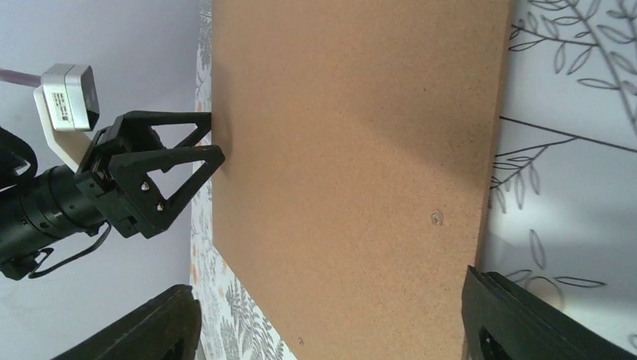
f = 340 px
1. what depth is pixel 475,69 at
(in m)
roughly 0.096 m
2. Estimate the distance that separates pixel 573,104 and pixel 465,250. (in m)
roughly 0.048 m
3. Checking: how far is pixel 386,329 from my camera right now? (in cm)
roughly 13.5 cm
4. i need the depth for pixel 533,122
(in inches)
roughly 3.3 in
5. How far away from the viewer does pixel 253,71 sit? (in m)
roughly 0.250 m
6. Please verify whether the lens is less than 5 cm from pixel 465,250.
no
